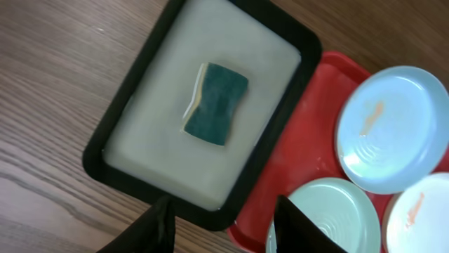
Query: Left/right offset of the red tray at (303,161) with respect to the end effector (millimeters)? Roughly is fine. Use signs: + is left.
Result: -113
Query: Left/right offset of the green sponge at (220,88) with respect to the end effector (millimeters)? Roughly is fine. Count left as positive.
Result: 5
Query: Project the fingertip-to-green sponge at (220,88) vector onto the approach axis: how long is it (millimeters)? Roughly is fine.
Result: 190
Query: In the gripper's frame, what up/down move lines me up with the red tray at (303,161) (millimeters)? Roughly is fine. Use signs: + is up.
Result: -115
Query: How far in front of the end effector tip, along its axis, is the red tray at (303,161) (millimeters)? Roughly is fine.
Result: 201
